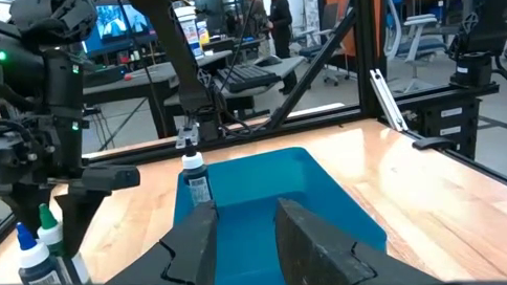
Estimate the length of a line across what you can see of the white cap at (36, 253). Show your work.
Real size ≈ 2.7 cm
Opposite edges: (19, 262), (47, 248)
Size in the image = √((47 - 19)² + (262 - 248)²) = 31 px
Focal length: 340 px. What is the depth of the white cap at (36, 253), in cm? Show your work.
Distance from the camera = focal length · real size / size in the image = 340 · 2.7 / 31 = 29.6 cm
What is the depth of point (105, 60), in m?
1.29
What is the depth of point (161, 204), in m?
0.55
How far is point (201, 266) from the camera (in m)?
0.07
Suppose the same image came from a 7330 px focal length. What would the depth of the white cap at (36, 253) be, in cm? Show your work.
Distance from the camera = focal length · real size / size in the image = 7330 · 2.7 / 31 = 638.4 cm
